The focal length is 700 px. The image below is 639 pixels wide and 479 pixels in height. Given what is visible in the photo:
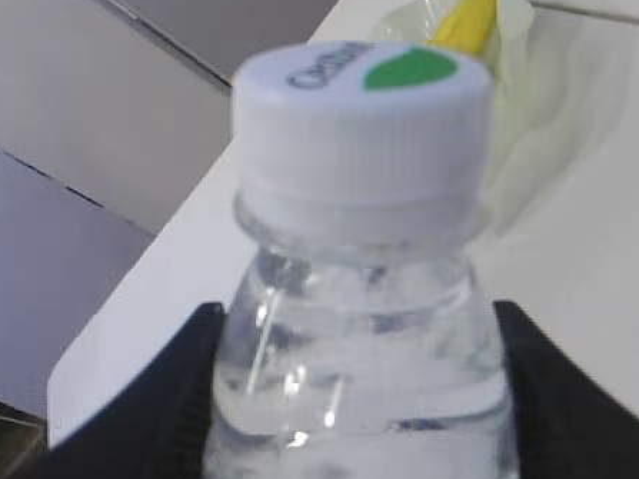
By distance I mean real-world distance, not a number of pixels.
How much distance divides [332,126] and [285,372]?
35mm

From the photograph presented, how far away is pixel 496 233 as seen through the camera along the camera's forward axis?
0.440 metres

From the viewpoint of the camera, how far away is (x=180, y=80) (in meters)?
1.275

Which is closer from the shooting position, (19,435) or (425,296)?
(425,296)

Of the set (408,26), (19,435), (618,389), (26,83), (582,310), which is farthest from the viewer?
(19,435)

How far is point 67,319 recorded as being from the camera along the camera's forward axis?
1.452m

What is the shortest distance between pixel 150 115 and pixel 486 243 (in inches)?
38.83

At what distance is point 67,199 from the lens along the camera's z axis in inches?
54.96

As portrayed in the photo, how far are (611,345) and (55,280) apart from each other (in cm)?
126.5

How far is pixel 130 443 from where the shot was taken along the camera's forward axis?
80 mm

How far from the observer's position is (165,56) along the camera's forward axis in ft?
4.077

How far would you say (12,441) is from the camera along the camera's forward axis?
2.883 meters

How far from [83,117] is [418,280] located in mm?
1290

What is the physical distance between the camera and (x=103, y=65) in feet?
4.046

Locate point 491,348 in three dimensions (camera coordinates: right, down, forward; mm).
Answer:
(24, 15, 98)

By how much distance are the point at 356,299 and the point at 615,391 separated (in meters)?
0.277

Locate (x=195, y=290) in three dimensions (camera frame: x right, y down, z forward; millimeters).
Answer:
(-122, 50, 712)

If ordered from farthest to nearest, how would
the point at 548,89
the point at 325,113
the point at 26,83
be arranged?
the point at 26,83
the point at 548,89
the point at 325,113

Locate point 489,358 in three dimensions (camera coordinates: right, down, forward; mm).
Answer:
(24, 17, 99)

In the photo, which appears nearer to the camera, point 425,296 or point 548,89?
point 425,296

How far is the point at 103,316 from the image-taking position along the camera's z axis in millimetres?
873

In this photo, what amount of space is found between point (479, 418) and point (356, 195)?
36 millimetres

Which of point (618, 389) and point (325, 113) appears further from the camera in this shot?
point (618, 389)
